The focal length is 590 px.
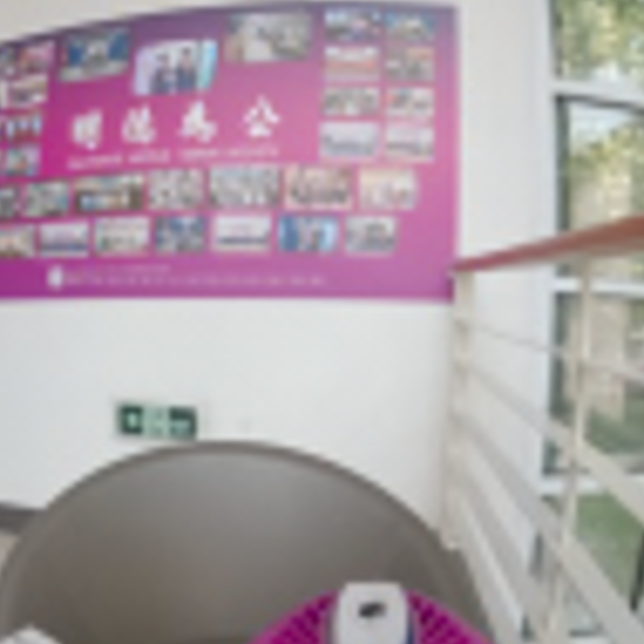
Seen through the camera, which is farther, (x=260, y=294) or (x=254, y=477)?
(x=260, y=294)

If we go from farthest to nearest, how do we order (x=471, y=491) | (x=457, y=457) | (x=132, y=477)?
1. (x=457, y=457)
2. (x=471, y=491)
3. (x=132, y=477)

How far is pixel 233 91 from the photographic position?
2.129 meters

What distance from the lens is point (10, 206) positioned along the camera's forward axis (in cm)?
221.4

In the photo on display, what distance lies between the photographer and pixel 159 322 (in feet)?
7.264

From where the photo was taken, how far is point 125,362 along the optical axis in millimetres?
2238

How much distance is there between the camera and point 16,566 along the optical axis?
2.771ft

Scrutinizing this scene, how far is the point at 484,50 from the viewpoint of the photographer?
2.071 m

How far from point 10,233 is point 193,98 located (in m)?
0.939

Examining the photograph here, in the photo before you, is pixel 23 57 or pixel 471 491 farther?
pixel 23 57

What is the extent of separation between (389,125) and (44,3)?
166.7 cm

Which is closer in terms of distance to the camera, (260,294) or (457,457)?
(457,457)

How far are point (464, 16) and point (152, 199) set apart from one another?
1.397 m

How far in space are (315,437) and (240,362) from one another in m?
0.393

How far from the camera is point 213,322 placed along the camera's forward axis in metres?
2.197

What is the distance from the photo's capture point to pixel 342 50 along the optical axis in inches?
82.50

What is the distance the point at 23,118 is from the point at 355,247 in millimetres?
1519

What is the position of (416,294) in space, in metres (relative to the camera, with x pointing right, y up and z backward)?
(0.340, 0.101, -2.128)

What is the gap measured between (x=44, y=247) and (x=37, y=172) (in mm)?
315

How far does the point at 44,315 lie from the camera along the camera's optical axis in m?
2.249

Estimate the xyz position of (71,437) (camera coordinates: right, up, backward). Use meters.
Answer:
(-1.052, -0.456, -2.282)

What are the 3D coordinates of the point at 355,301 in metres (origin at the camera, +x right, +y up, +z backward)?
(0.121, 0.076, -2.148)

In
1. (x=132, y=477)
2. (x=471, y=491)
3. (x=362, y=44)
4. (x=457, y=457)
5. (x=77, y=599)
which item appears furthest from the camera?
(x=362, y=44)
